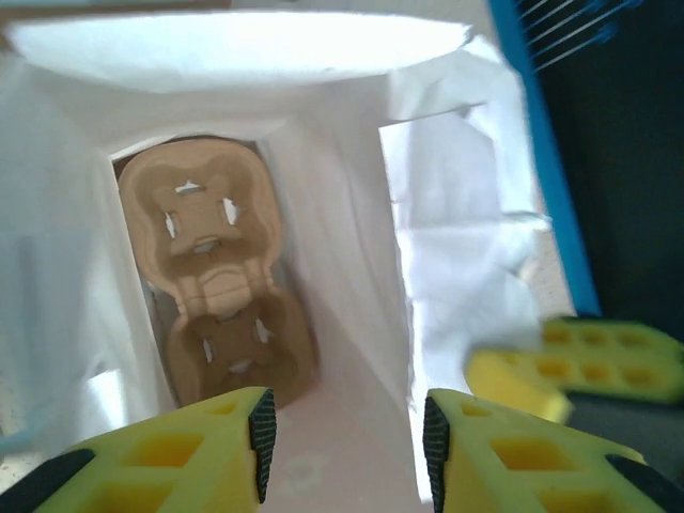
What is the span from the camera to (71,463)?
60 millimetres

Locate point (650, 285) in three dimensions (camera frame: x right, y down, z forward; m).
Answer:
(0.394, 0.038, 0.525)

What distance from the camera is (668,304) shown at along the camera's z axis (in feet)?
1.69

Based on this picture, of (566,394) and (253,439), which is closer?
(253,439)

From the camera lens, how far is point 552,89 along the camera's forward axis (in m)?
0.55

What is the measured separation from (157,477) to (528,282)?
0.12 metres

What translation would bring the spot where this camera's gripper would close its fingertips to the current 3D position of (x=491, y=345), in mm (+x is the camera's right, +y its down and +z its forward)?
(53, -2, 58)

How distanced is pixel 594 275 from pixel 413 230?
544 mm

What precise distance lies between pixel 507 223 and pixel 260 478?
106 millimetres

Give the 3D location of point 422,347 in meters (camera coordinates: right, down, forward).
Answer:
(0.031, 0.035, 0.160)

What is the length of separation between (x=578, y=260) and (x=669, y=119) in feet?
0.67

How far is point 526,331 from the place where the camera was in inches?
5.76

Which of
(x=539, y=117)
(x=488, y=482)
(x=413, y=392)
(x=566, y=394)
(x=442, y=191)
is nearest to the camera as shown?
(x=488, y=482)

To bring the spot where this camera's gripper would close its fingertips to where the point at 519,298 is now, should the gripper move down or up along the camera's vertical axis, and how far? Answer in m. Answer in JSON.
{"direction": "up", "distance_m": 0.019}

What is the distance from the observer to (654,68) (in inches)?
17.77

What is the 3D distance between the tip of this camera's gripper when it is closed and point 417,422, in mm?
89

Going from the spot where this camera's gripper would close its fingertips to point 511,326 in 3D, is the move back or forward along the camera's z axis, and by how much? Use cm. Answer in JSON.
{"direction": "forward", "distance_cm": 5.4}

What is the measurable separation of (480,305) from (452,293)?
0.01 m

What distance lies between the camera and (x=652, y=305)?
530 millimetres

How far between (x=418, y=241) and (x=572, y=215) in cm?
52.2

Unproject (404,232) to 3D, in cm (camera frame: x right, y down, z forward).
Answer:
(2.3, -0.9, 15.5)

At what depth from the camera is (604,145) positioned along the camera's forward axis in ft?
1.71

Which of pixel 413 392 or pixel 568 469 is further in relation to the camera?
pixel 413 392

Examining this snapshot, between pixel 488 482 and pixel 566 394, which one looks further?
pixel 566 394

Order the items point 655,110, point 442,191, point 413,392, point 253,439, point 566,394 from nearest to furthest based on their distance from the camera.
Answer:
point 253,439
point 566,394
point 442,191
point 413,392
point 655,110

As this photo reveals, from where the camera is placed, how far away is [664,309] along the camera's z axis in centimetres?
51.9

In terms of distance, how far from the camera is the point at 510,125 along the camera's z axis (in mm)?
130
